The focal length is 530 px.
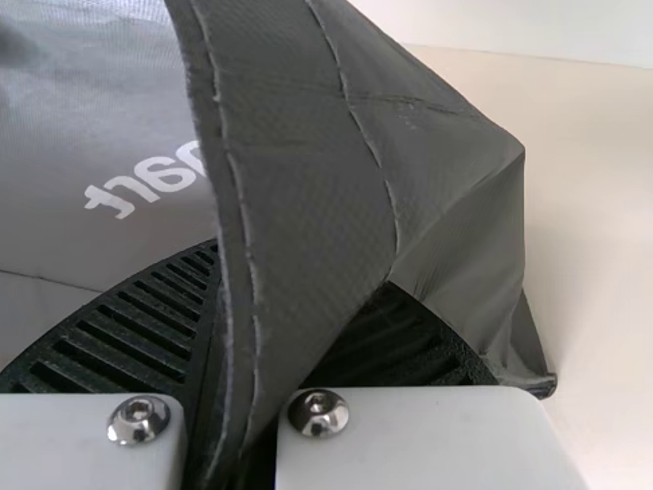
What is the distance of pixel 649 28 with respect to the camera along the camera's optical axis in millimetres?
387

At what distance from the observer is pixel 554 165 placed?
17.04 inches

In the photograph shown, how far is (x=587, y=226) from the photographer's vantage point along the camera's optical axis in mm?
406

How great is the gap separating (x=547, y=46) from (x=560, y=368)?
267 mm

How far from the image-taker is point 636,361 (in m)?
0.364

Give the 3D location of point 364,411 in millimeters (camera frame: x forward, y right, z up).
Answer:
(69, 5, -21)

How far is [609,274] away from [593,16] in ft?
0.638

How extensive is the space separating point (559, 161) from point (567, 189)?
1.02 inches

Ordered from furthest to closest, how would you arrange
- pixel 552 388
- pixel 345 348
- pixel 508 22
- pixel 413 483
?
1. pixel 508 22
2. pixel 552 388
3. pixel 345 348
4. pixel 413 483

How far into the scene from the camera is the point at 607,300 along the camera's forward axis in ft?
1.258

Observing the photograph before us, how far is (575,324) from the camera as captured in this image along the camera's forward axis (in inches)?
15.27

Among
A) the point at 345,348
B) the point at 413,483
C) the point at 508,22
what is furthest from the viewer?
the point at 508,22

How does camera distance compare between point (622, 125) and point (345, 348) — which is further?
point (622, 125)

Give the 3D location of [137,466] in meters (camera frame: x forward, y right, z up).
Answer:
(0.060, -0.022, -0.025)

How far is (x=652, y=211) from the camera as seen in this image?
0.390 metres

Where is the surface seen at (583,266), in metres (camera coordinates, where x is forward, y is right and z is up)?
(0.398, 0.189, -0.015)

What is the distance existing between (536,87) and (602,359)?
0.233 metres

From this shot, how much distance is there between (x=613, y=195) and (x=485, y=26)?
0.594 feet

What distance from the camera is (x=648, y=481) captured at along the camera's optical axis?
1.118 ft

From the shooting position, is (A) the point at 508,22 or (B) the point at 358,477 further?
(A) the point at 508,22

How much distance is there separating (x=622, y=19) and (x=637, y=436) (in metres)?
0.291

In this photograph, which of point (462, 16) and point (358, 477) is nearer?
point (358, 477)

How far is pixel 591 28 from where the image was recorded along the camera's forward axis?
41.2cm
